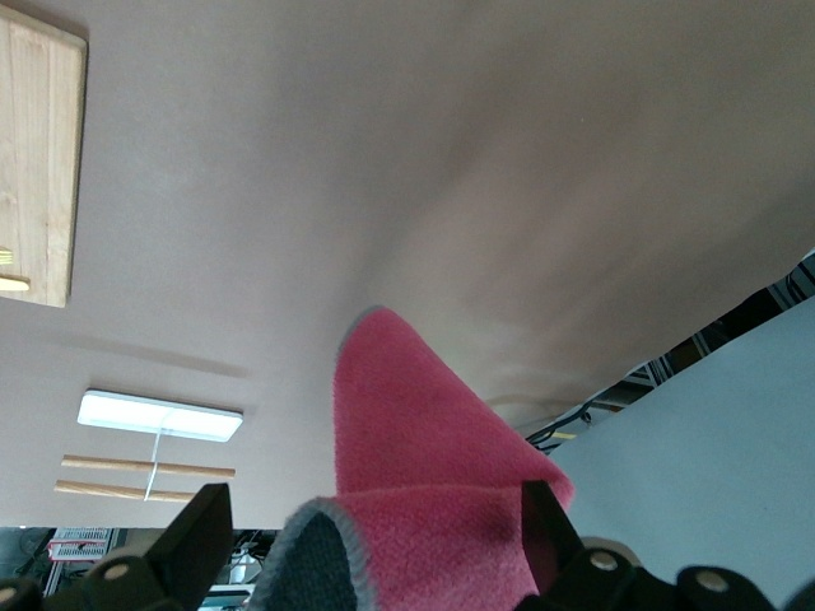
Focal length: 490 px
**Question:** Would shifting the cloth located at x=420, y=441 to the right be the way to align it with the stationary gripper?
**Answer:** no

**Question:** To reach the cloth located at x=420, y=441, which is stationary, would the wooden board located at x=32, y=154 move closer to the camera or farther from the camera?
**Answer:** closer

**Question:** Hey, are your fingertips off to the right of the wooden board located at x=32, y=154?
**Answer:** yes

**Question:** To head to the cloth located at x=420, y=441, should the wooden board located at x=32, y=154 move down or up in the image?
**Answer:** down

